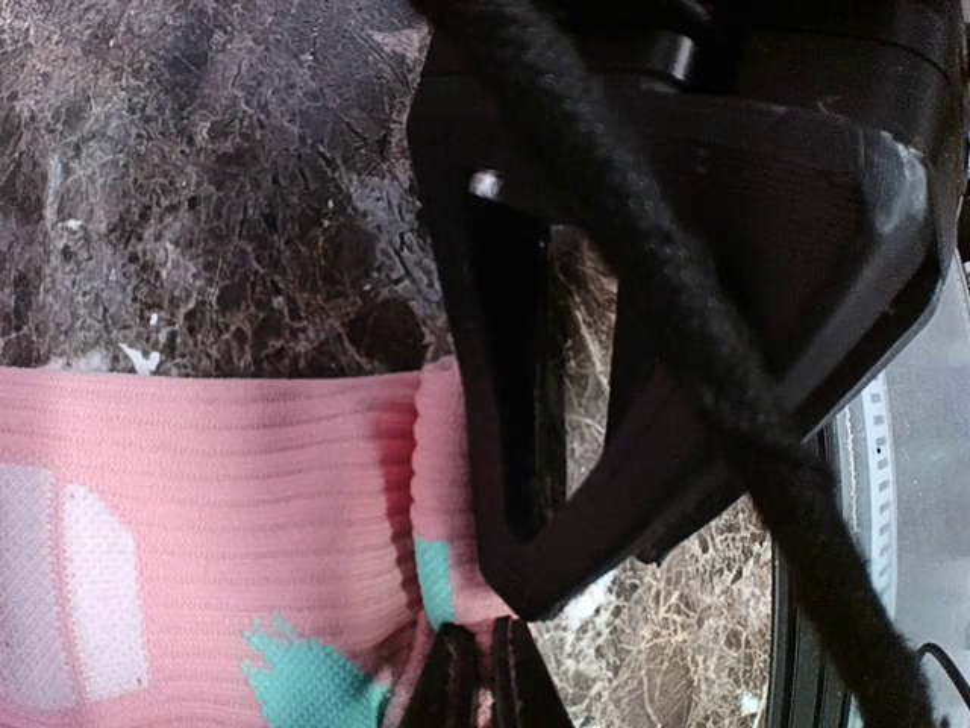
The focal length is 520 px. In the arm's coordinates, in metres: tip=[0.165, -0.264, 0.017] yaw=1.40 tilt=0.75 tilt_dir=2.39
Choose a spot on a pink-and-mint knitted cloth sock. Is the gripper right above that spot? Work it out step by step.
Pink-and-mint knitted cloth sock: at (237, 554)
Going straight down, the gripper lands at: (461, 627)
Error right in the image ≈ -0.046 m
Error up in the image ≈ 0.019 m
Image right, in the arm's axes = (cos(yaw), sin(yaw)) = (cos(1.40), sin(1.40)) = (0.170, 0.985)
Image up, in the arm's axes = (-sin(yaw), cos(yaw)) = (-0.985, 0.170)
Move = error right * image right + error up * image up = -0.046 * (0.170, 0.985) + 0.019 * (-0.985, 0.170) = (-0.027, -0.042) m
Goal = tip + move = (0.165, -0.264) + (-0.027, -0.042) = (0.138, -0.306) m
Length of the move = sqrt((-0.027)^2 + (-0.042)^2) = 0.050 m
Lined up (within 0.02 m)? 0.050 >= 0.02, so no
